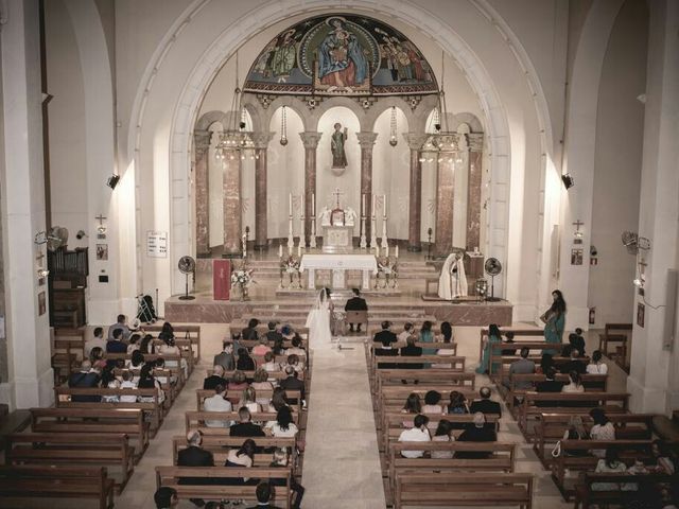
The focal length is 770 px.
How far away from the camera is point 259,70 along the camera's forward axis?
2462 centimetres

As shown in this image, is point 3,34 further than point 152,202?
No

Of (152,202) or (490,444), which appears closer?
(490,444)

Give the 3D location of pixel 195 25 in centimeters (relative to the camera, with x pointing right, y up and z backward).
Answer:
(-362, 575, -1942)

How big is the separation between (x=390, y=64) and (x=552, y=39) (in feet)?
24.5

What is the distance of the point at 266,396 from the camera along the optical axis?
11.9m

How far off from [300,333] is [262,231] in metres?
10.0

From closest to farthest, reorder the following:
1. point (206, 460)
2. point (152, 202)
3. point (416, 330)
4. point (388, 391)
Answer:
point (206, 460) → point (388, 391) → point (416, 330) → point (152, 202)

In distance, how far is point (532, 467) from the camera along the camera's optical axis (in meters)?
11.1

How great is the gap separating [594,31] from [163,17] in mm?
10302

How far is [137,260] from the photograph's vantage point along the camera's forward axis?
19.7 meters

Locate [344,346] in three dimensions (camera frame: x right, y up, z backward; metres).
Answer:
(0.11, -2.06, -17.33)

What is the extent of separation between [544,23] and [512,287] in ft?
21.6

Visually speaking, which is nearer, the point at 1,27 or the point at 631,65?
the point at 1,27

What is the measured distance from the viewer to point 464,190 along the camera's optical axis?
82.4ft

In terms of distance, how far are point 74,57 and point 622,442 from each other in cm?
1541

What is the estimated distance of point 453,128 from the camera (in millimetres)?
24219

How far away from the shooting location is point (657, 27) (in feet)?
41.7

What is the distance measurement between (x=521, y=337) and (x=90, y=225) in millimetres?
10993

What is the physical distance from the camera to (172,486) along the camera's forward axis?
9.01 metres

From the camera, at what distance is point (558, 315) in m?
15.7

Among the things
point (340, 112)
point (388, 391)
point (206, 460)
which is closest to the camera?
point (206, 460)

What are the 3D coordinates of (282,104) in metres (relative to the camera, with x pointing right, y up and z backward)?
(-1.89, 4.99, -25.67)
